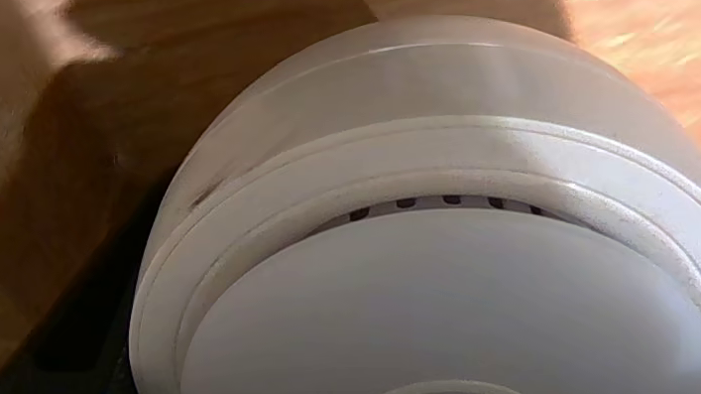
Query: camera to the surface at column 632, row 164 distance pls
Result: 7 centimeters
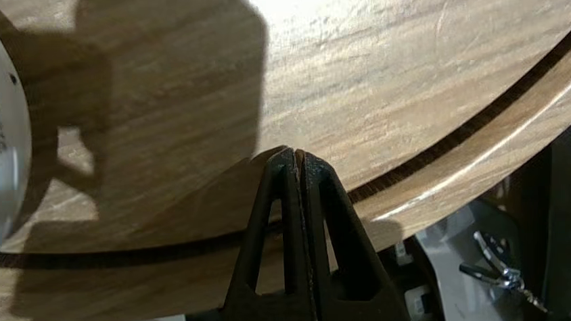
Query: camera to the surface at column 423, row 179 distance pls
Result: 14 centimeters
